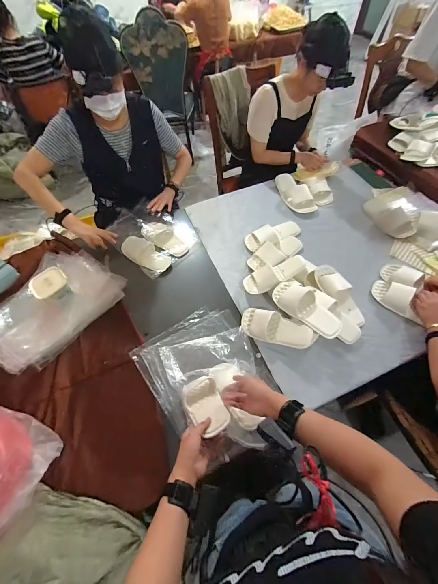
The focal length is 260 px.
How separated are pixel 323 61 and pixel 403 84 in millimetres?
834

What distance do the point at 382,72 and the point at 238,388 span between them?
1882 mm

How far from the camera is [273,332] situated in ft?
2.567

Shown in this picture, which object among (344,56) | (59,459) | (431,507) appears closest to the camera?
(431,507)

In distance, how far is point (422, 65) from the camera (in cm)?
120.5

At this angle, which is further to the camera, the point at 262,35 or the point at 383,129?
the point at 262,35

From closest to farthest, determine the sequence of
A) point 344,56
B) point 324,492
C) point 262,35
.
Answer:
point 324,492 < point 344,56 < point 262,35

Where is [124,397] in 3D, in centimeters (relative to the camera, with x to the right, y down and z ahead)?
(-28.6, 31.9, 77.7)

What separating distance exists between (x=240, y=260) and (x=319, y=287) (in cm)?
29.9

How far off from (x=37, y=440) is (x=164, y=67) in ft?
6.583

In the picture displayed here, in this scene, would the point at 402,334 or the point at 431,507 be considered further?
the point at 402,334

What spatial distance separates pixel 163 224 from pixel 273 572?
39.89 inches

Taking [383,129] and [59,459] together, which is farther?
[383,129]

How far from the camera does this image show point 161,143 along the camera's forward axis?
1.087 metres

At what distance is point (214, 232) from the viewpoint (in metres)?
1.054

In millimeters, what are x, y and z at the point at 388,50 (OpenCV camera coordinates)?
(882, -1260, 1338)

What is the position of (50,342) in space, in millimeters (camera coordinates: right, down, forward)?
(-519, 155, 790)

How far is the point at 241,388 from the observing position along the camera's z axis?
1.906 ft

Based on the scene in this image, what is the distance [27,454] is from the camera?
2.053 ft

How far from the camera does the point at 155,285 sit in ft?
3.035

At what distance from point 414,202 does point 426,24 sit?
81.6cm

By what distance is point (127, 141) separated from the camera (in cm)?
101.2

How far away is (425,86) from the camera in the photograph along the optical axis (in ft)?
3.991
